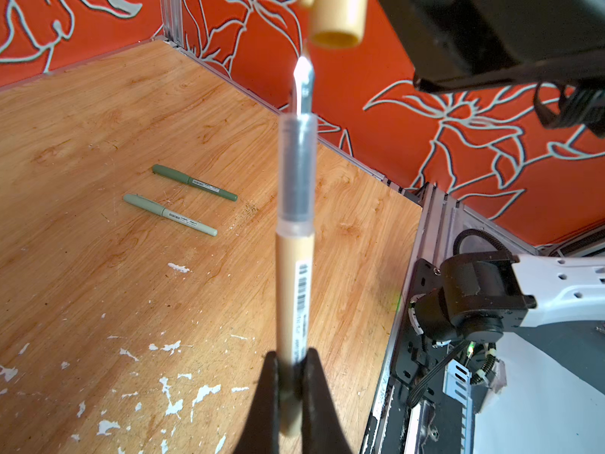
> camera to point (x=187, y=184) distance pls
About 39.6 centimetres.
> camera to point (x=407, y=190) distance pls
About 62.6 centimetres.
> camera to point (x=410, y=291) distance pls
About 42.8 centimetres.
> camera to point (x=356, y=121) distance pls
About 58.7 centimetres.
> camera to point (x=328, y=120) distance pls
About 61.5 centimetres.
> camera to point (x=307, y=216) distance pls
About 7.2 centimetres.
